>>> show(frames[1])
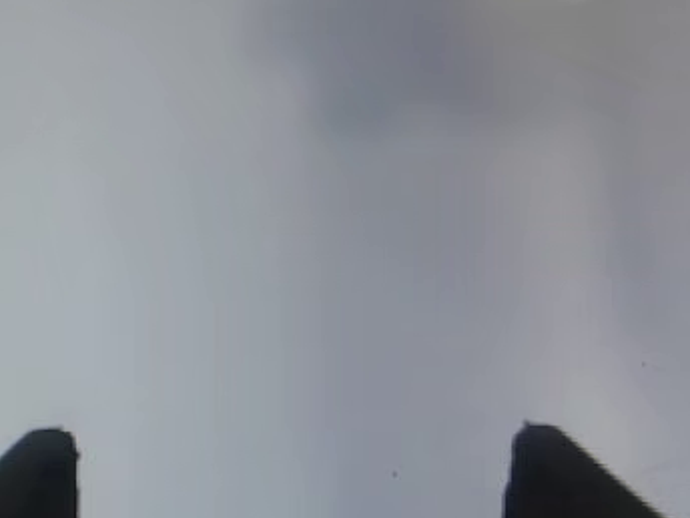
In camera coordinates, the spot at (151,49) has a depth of 11.1 inches.
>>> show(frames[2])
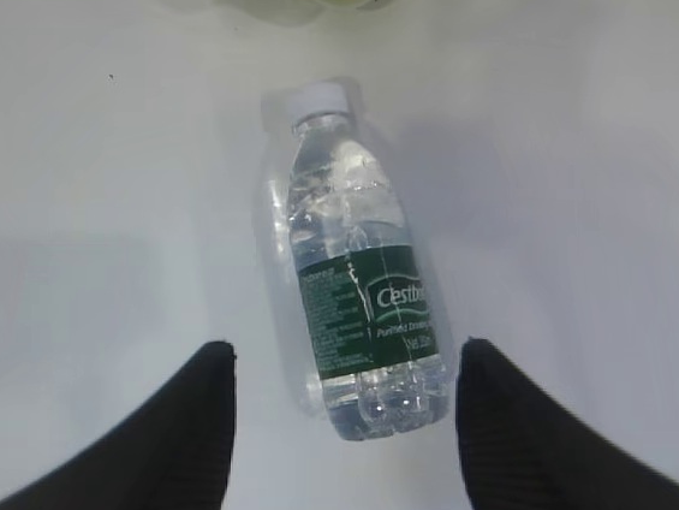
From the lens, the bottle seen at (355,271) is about 10.6 inches away.
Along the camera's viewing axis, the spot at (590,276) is 13.1 inches out.
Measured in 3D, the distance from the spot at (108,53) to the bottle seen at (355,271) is 7.8 inches.
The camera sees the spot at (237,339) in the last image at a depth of 12.5 inches.
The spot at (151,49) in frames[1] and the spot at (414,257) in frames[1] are 3.9 inches apart.
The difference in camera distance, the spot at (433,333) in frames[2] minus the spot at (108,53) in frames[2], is -2.2 inches.
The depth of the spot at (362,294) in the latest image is 10.5 inches.
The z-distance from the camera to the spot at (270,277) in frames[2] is 12.7 inches.
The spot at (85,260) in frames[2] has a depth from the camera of 12.5 inches.
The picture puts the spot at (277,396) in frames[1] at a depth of 11.6 inches.
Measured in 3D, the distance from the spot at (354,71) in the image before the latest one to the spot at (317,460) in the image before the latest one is 4.6 inches.
